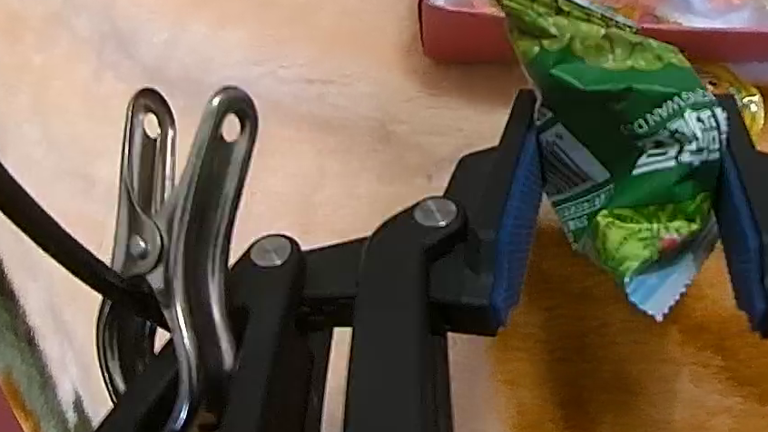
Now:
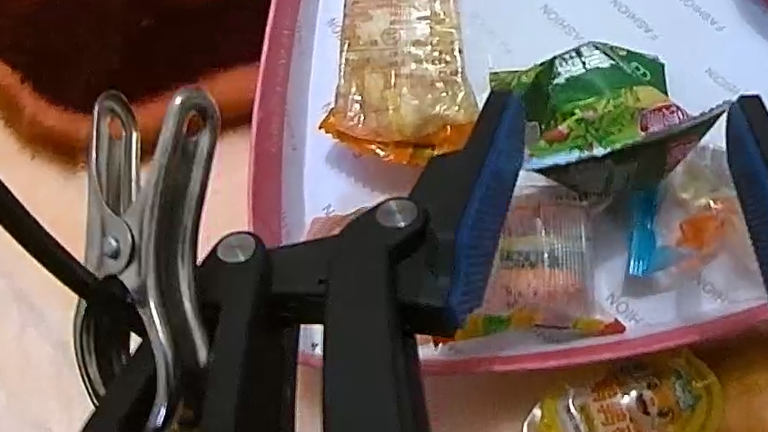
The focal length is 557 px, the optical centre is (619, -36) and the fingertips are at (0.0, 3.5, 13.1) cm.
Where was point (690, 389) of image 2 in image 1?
[740, 90]
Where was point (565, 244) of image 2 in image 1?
out of view
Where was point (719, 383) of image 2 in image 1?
[761, 93]
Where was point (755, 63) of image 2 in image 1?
out of view
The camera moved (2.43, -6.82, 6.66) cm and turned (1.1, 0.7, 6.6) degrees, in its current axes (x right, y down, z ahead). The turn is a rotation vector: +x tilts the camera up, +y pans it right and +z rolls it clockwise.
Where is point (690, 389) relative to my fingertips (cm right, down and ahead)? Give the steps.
Match in image 1: (740, 90)
Lens distortion: too large to triangulate
Depth by eye ≈ 11.3 cm
Right of the camera ≈ 1.8 cm
Down from the camera ≈ 11.1 cm
From the fingertips = (right, down, depth) - fingertips = (1.8, 11.1, 11.3) - (0.0, 3.5, 13.1) = (1.8, 7.6, -1.8) cm
If I closed now, would that point be between the fingertips? no
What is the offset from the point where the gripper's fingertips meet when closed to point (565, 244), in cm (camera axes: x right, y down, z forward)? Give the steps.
Match in image 1: out of view, so can't triangulate
Depth by eye ≈ 12.9 cm
Right of the camera ≈ -1.4 cm
Down from the camera ≈ 7.1 cm
From the fingertips = (right, down, depth) - fingertips = (-1.4, 7.1, 12.9) - (0.0, 3.5, 13.1) = (-1.4, 3.6, -0.2) cm
If I closed now, would that point be between the fingertips? no
